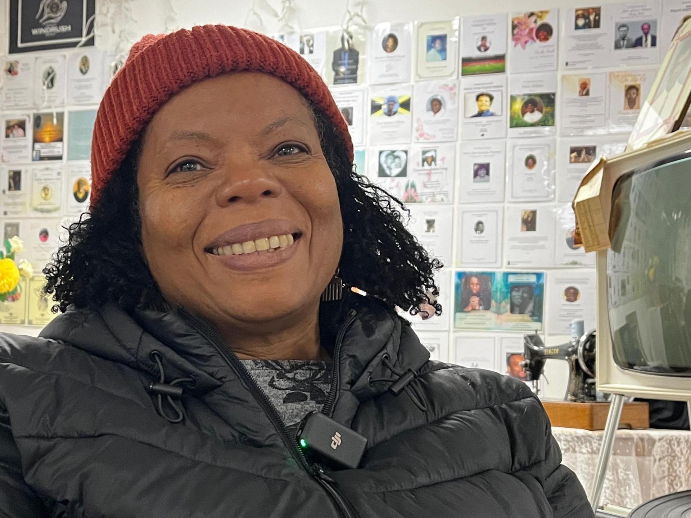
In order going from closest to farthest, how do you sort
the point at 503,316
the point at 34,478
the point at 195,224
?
the point at 34,478 < the point at 195,224 < the point at 503,316

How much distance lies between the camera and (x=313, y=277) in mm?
1093

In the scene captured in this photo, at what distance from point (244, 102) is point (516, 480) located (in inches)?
23.2

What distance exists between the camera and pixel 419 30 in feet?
11.6

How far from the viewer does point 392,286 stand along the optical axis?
4.13 feet

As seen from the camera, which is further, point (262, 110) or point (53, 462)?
point (262, 110)

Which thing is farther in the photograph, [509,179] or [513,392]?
[509,179]

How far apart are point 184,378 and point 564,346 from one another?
6.01 feet

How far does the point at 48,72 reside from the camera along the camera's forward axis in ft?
13.2

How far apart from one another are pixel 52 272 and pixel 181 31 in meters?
0.39

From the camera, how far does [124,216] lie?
116cm

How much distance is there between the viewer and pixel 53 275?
1.18 meters

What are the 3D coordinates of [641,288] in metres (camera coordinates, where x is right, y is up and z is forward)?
(0.55, -0.05, 1.52)

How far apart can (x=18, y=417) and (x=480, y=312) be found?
270 centimetres

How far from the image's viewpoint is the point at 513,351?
11.0 ft

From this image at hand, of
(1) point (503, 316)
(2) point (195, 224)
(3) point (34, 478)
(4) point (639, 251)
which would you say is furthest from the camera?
(1) point (503, 316)

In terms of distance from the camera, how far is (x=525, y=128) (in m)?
3.38

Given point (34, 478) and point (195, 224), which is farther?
point (195, 224)

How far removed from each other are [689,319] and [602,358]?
0.92ft

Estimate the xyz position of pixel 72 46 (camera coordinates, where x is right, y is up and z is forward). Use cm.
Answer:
(-131, 102, 400)

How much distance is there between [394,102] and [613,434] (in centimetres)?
212

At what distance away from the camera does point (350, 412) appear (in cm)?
100

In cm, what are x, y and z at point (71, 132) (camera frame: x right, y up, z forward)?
(-130, 60, 397)
